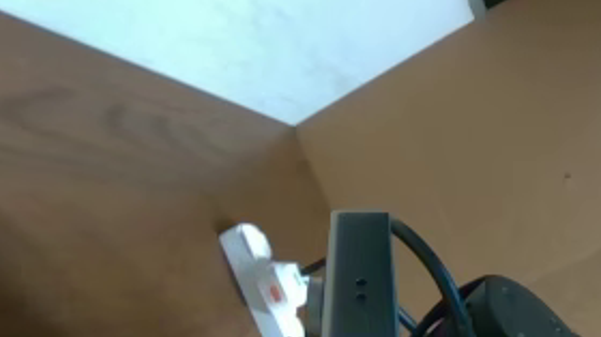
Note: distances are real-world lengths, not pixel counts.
The distance from the spot at pixel (91,202) to the spot at pixel (490,35) is 0.73m.
Seen from the camera, the spot at pixel (91,202) lies at a depth of 0.60m.
Looking at the spot at pixel (187,155) and the spot at pixel (490,35), the camera sits closer to the spot at pixel (187,155).
The distance between the lens and the spot at pixel (363,67) is 1.11m.
Depth comparison of the spot at pixel (451,142) and the spot at pixel (181,7): the farther is the spot at pixel (451,142).
The straight-line distance between the spot at pixel (187,155) and the spot at pixel (589,305) is 0.63m.
The actual distance between the spot at pixel (363,67) and the spot at pixel (181,7) is close to 0.44m.
